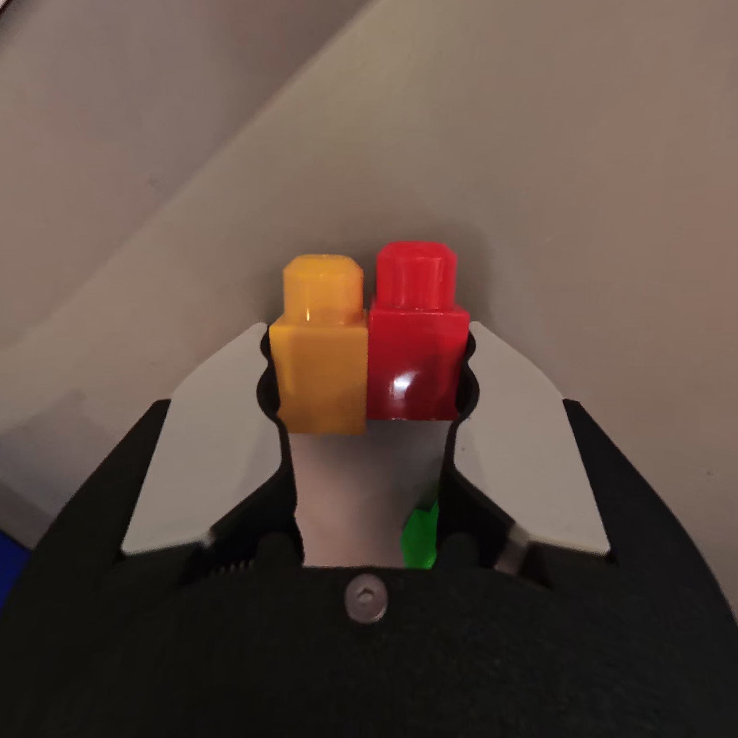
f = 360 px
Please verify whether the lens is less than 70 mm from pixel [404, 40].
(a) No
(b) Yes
a
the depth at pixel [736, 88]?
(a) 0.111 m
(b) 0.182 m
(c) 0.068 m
a
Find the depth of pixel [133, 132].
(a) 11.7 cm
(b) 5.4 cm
a
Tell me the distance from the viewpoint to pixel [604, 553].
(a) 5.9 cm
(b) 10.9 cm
a
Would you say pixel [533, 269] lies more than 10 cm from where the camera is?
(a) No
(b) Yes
b
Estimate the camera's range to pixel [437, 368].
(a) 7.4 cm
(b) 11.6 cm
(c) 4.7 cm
b
